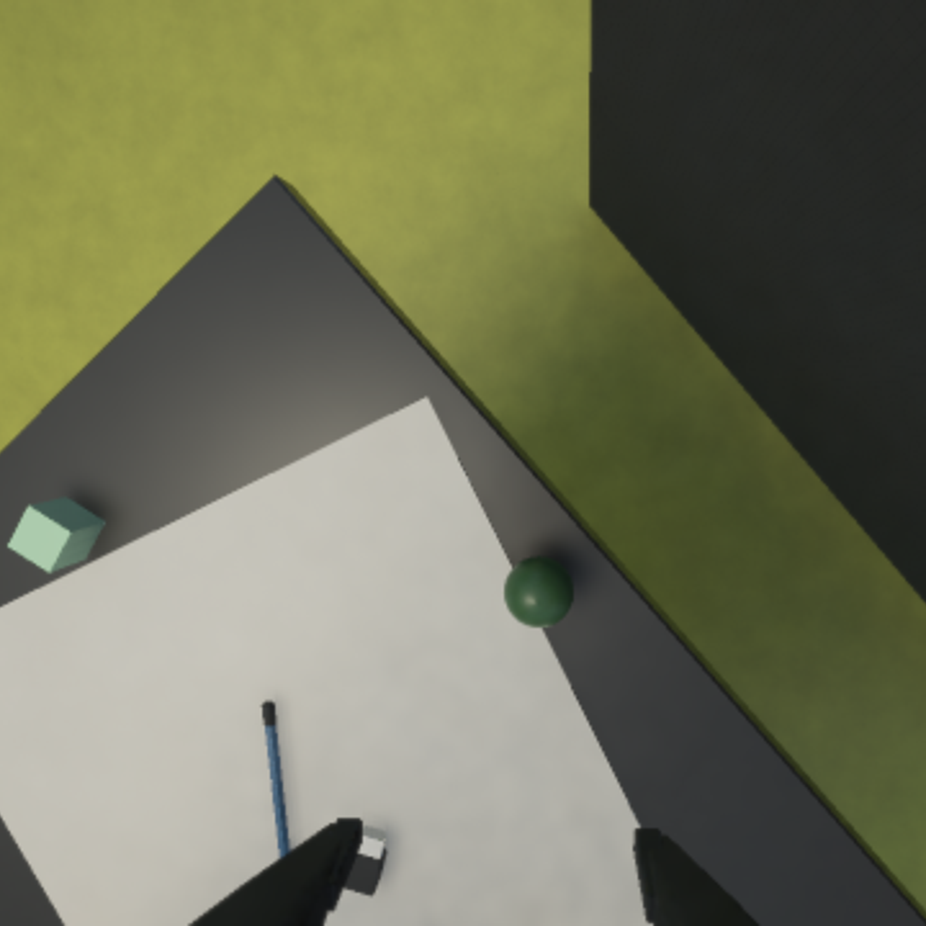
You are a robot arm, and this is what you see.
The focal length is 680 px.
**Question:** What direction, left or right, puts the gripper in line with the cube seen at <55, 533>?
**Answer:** left

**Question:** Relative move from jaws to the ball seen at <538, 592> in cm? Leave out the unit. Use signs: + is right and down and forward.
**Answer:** (+0.8, -0.6, +18.9)

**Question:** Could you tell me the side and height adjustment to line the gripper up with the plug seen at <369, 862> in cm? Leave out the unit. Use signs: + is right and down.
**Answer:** (-9.8, +17.9)

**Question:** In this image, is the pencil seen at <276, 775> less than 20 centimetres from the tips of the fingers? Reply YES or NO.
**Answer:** NO

